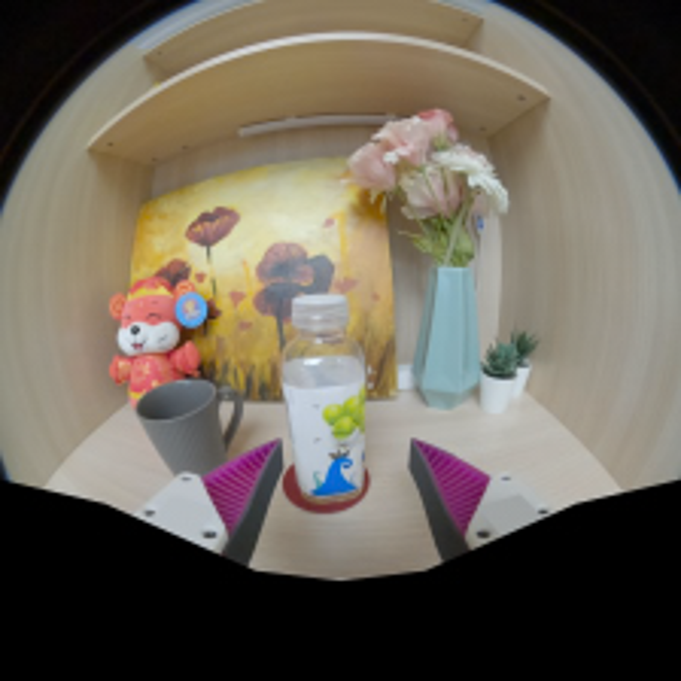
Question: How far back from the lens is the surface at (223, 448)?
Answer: 23.2 centimetres

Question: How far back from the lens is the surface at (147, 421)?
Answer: 16.6 centimetres

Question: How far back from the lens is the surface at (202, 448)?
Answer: 19.6 centimetres

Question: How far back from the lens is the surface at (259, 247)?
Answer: 38.6 centimetres

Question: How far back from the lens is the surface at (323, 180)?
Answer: 37.5 centimetres

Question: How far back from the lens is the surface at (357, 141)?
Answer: 38.9 centimetres

